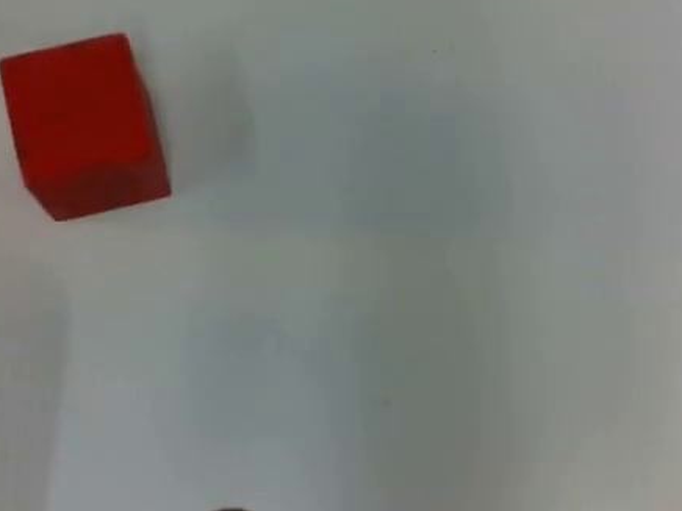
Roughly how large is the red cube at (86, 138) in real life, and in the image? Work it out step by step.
Actual size ≈ 6.4 cm
Endpoints: (65, 46), (103, 210)
Size in the image = √((103 − 65)² + (210 − 46)²) = 168 px
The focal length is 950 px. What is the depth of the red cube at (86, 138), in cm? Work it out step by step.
Depth = focal length × actual size / size in the image = 950 × 6.4 / 168 = 36.2 cm
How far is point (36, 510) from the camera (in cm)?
36.4
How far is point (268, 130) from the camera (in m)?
0.395
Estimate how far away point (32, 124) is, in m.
0.344
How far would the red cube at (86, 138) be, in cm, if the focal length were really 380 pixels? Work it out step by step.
Depth = focal length × actual size / size in the image = 380 × 6.4 / 168 = 14.5 cm
